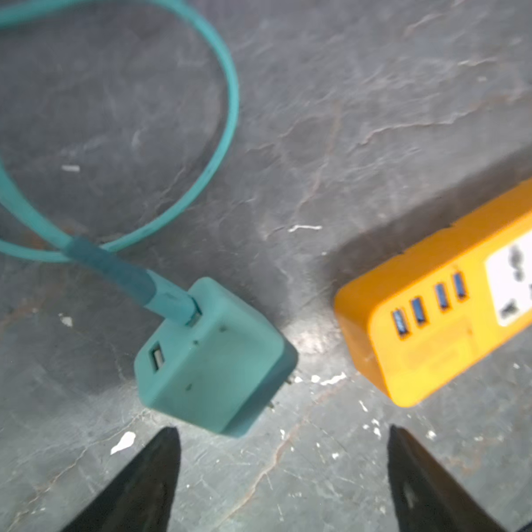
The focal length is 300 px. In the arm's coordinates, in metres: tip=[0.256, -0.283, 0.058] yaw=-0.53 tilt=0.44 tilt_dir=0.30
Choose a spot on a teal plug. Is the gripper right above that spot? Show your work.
Teal plug: pixel (214, 357)
Where the gripper would land: (264, 404)
Error right in the image ≈ -0.019 m
Error up in the image ≈ 0.022 m
Image right, in the arm's axes = (cos(yaw), sin(yaw)) = (cos(-0.53), sin(-0.53)) = (0.863, -0.506)
Image up, in the arm's axes = (-sin(yaw), cos(yaw)) = (0.506, 0.863)
Move = error right · image right + error up · image up = -0.019 · (0.863, -0.506) + 0.022 · (0.506, 0.863) = (-0.005, 0.029) m
Goal = tip + move = (0.256, -0.283) + (-0.005, 0.029) = (0.251, -0.254) m
Length of the move = √((-0.005)² + 0.029²) = 0.029 m
Lined up (within 0.02 m)? 0.029 ≥ 0.02, so no
